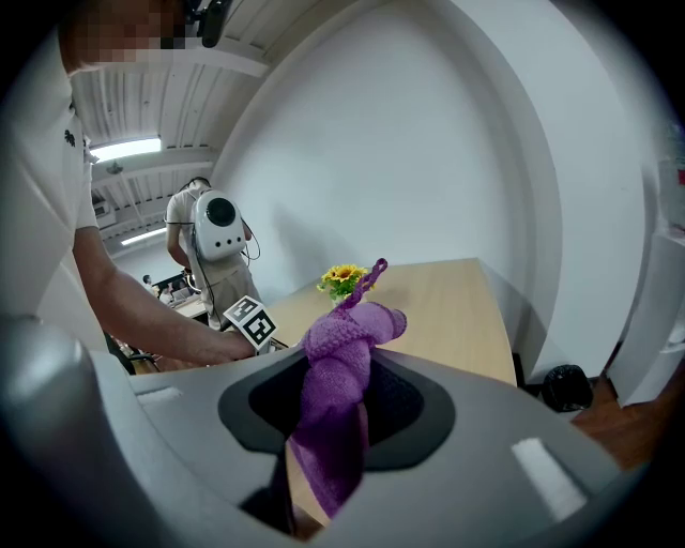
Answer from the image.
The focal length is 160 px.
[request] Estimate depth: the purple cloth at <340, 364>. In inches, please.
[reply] Estimated at 3.3 inches.
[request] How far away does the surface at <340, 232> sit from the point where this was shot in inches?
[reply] It's 42.9 inches away.
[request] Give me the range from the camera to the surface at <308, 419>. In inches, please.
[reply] Estimated at 2.8 inches.
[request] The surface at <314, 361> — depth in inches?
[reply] Estimated at 3.4 inches.
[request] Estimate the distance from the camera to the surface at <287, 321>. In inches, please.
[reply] Roughly 24.9 inches.
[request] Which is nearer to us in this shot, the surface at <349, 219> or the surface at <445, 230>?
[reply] The surface at <445, 230> is nearer.
